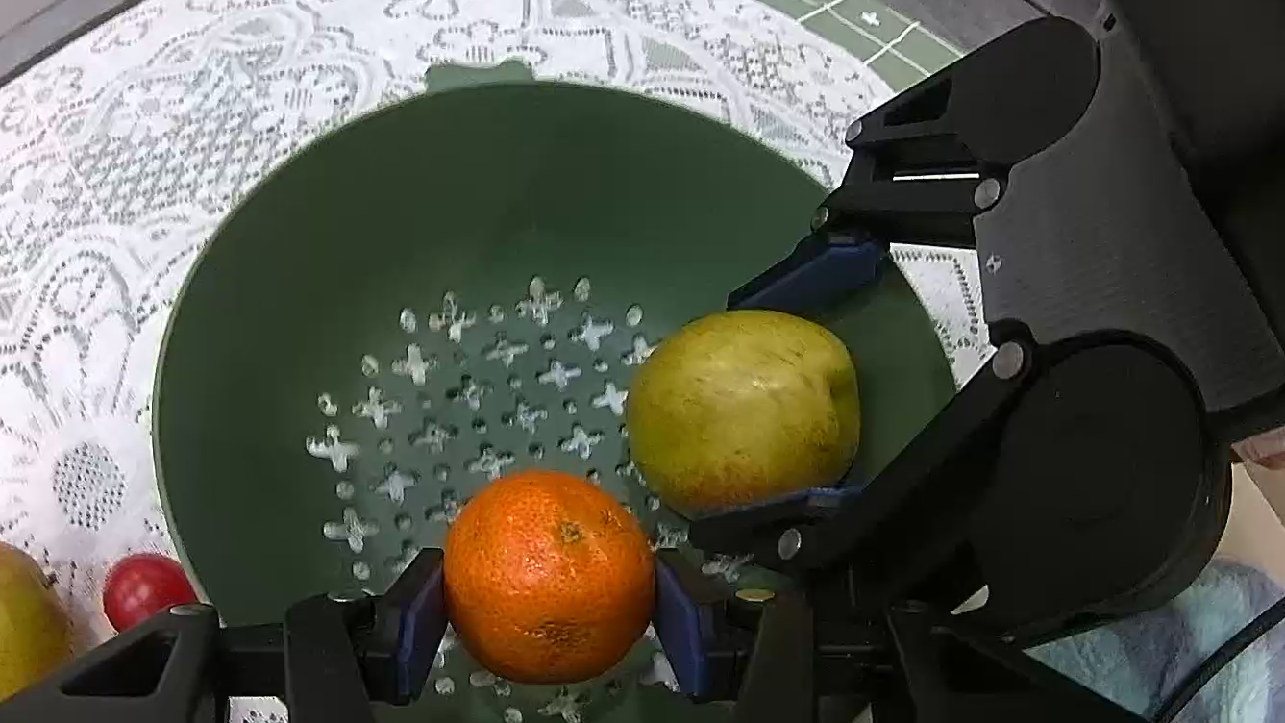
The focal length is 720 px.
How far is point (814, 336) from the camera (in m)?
0.189
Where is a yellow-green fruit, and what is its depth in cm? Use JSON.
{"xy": [743, 407], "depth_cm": 17.9}
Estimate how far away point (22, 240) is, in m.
0.271
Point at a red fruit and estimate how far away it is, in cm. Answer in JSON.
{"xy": [145, 585], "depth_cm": 18.2}
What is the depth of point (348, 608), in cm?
10.4
